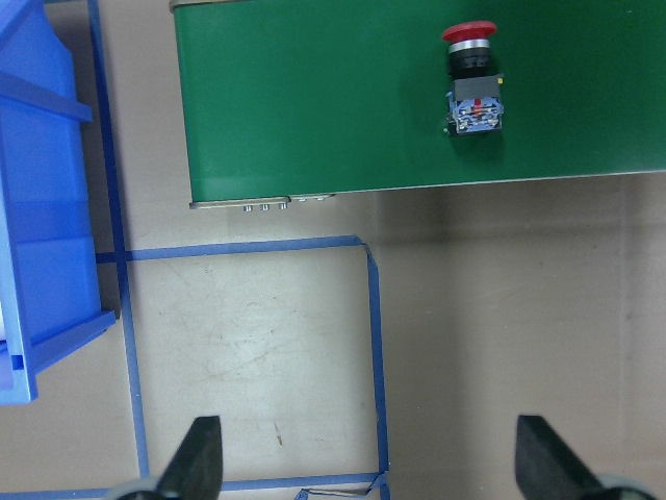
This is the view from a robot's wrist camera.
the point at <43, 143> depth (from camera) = 0.381 meters.
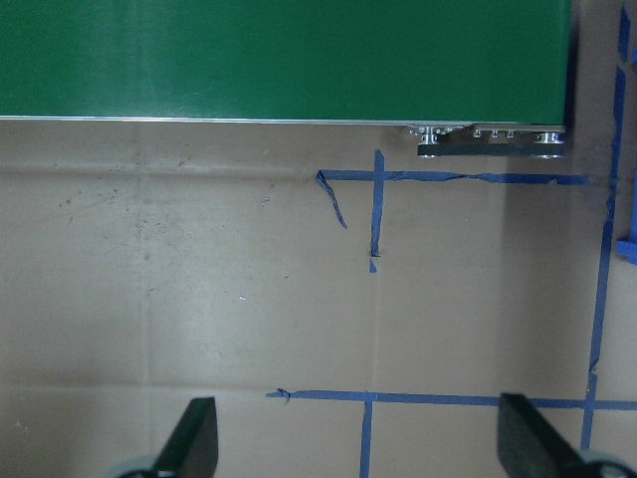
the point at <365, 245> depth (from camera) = 0.488 meters.
